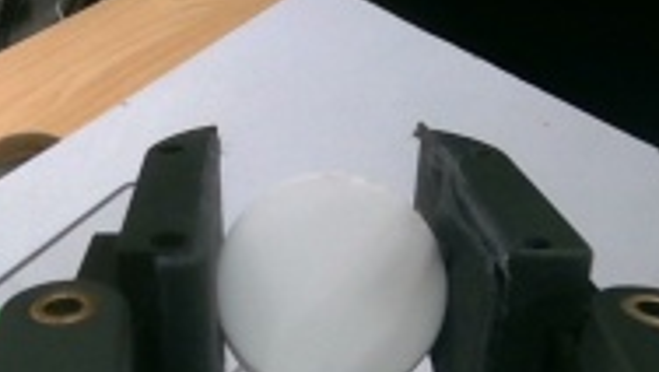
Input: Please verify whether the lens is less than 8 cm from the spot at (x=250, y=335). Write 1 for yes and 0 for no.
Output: 0
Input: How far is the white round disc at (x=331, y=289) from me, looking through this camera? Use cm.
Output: 9.9 cm from the camera.
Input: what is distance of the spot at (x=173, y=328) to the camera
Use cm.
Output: The camera is 8.2 cm from the spot at (x=173, y=328).
